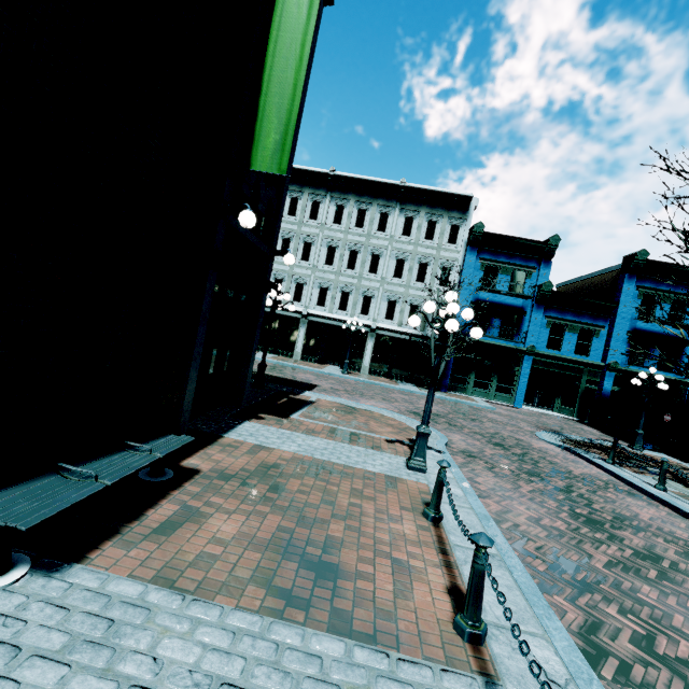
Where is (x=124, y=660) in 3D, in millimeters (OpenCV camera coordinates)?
(-1449, 2080, 2268)

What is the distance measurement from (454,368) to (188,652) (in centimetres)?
2296

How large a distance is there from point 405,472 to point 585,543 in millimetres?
3041

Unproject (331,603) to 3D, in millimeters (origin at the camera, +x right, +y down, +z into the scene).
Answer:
(-123, 2357, 3137)

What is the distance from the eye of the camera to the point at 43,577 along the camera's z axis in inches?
109

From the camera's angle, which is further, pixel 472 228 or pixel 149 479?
pixel 472 228

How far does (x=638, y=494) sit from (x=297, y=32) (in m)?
13.0

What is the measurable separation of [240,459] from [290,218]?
73.0 ft

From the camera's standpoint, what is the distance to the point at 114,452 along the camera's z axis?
3.97 m

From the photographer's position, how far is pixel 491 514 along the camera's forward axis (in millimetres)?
5977

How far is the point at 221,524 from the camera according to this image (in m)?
3.96

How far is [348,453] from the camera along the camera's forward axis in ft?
23.5

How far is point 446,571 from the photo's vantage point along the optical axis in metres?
3.94

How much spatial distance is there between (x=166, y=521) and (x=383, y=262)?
890 inches

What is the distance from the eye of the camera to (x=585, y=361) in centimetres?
2248

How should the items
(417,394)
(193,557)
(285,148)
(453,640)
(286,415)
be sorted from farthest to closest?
(417,394) → (286,415) → (285,148) → (193,557) → (453,640)

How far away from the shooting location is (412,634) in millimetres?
2973

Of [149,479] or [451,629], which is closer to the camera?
[451,629]

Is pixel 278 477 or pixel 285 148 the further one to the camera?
pixel 285 148

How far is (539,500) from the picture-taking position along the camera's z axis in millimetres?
7113

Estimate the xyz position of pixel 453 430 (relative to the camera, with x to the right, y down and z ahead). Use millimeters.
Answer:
(3905, 3059, 12312)

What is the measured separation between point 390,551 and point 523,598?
146cm

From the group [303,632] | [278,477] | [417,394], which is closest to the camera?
[303,632]
